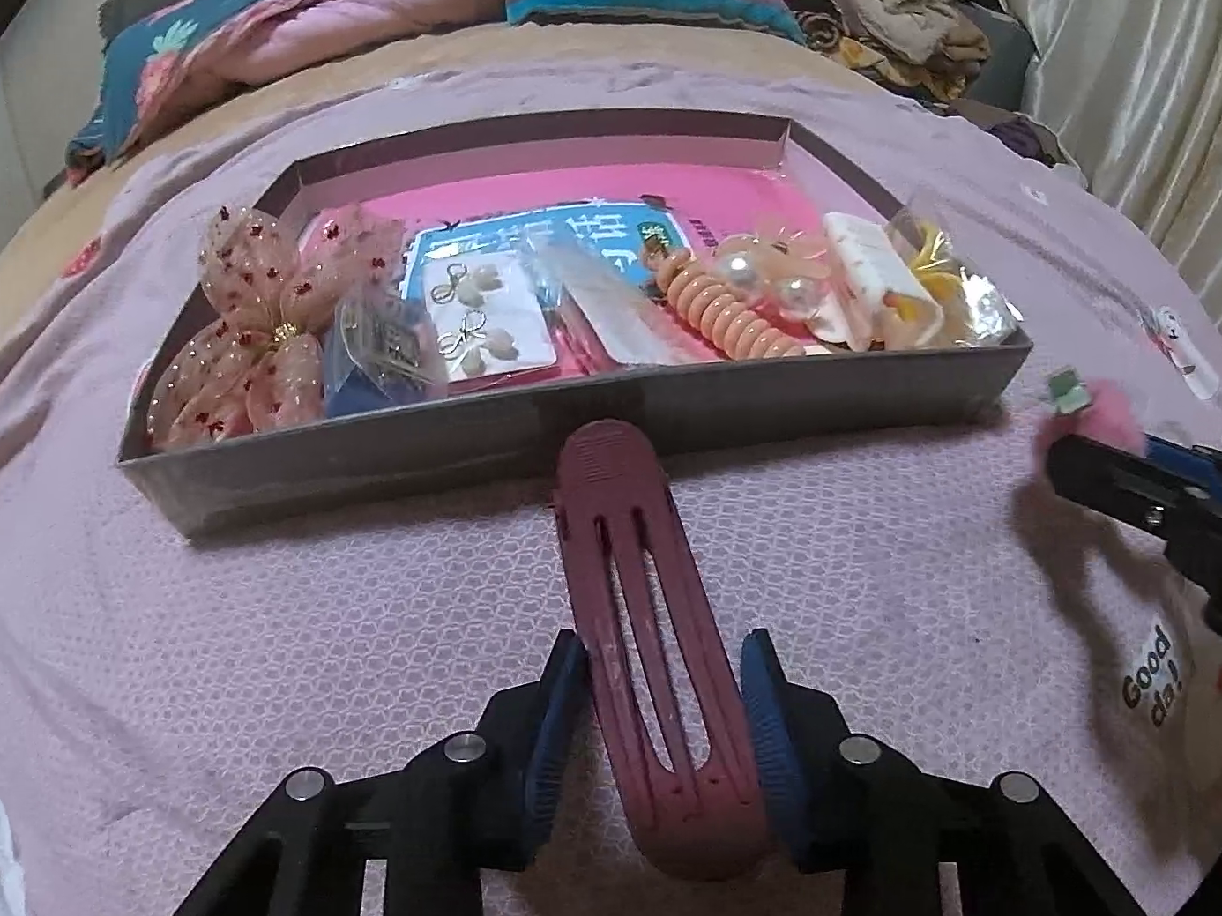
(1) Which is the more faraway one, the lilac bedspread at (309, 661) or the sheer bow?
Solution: sheer bow
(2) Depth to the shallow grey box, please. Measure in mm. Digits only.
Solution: 129
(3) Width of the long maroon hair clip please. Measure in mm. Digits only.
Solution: 28
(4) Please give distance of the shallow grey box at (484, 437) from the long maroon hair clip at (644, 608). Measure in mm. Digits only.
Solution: 57
